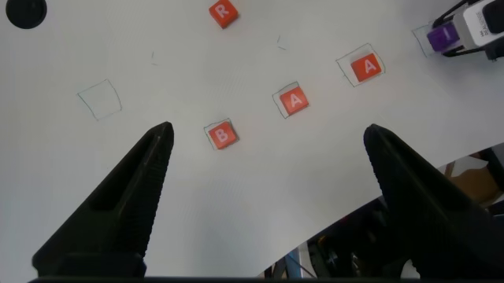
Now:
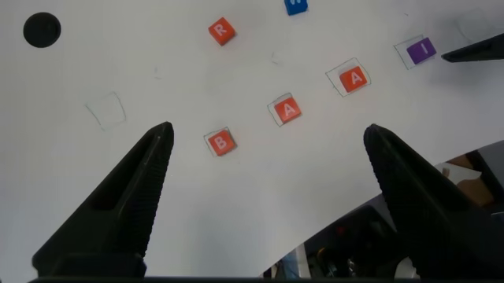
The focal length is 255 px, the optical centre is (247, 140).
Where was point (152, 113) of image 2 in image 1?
[148, 103]
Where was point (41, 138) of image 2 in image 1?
[31, 128]
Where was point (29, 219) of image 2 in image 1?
[23, 213]
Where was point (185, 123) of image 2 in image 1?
[184, 114]
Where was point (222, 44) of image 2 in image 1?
[224, 27]
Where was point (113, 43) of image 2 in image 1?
[104, 25]
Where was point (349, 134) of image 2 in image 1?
[359, 127]
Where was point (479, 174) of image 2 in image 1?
[485, 163]
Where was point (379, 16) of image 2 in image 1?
out of view
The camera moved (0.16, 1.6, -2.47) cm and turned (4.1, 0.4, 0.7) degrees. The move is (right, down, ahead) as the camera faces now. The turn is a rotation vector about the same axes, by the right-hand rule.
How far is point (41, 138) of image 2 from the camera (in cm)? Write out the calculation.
Match in image 1: (31, 128)
Lens distortion: small
Without the rotation = (31, 128) rotated by (-4.1, -0.4, -0.7) degrees = (28, 149)
Shift in x = 28 − 41 = -13 px
Pixels from centre = 28 − 247 = -219 px
Depth = (focal length × move right − pixels from centre × move ahead) ÷ shift = (255 × 0.16 − (-219) × (-2.47)) ÷ (-13) = (40.8 − 540.93) ÷ (-13) = -500.13 ÷ (-13) = 38.5 cm
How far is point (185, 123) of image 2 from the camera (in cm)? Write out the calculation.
Match in image 1: (184, 114)
Lens distortion: small
Without the rotation = (184, 114) rotated by (-4.1, -0.4, -0.7) degrees = (182, 133)
Shift in y = 133 − 123 = 10 px
Pixels from centre = 133 − 140 = -7 px
Depth = (focal length × move down − pixels from centre × move ahead) ÷ shift = (255 × 1.6 − (-7) × (-2.47)) ÷ 10 = (408 − 17.29) ÷ 10 = 390.71 ÷ 10 = 39.1 cm
